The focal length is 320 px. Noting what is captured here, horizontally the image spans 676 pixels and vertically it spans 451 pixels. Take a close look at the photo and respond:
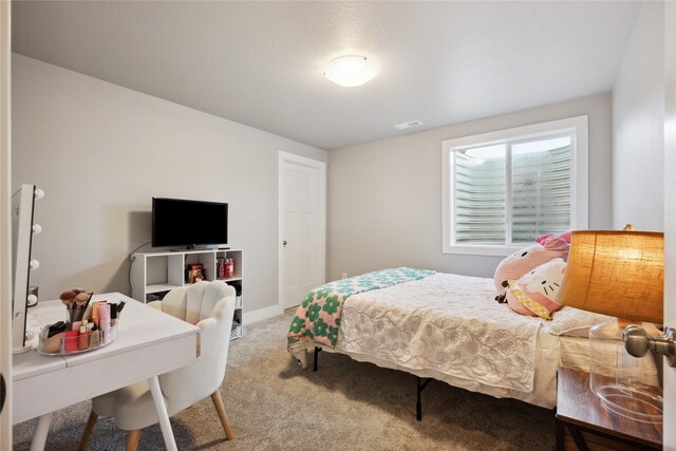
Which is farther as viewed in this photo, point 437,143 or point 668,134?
point 437,143

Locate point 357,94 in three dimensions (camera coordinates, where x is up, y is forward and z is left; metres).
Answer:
(1.23, 2.97, -0.18)

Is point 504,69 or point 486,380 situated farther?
point 504,69

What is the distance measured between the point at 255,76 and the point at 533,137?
9.60 ft

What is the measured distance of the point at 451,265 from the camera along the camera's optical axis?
151 inches

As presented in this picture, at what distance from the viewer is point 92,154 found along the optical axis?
105 inches

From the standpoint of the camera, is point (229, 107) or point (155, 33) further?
point (229, 107)

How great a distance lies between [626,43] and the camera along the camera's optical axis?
7.01 feet

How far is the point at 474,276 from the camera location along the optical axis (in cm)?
366

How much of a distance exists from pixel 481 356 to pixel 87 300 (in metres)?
1.95

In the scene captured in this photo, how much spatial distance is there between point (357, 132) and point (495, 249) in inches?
87.2

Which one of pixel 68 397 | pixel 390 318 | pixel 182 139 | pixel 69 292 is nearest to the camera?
pixel 68 397

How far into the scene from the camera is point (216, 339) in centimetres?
151

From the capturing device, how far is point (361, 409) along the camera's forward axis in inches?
81.6

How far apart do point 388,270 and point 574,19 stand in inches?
101

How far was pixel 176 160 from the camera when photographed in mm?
3217

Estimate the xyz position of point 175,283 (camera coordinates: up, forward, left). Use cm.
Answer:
(-56, 302, 155)

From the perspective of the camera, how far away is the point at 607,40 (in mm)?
2111

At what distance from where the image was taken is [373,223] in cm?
457

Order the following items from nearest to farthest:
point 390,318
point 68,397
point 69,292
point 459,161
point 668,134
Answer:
point 668,134 → point 68,397 → point 69,292 → point 390,318 → point 459,161

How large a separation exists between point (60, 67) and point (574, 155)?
15.3 ft

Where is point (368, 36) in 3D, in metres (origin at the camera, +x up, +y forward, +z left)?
(1.24, 2.06, -0.20)

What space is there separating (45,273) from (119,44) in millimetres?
1783
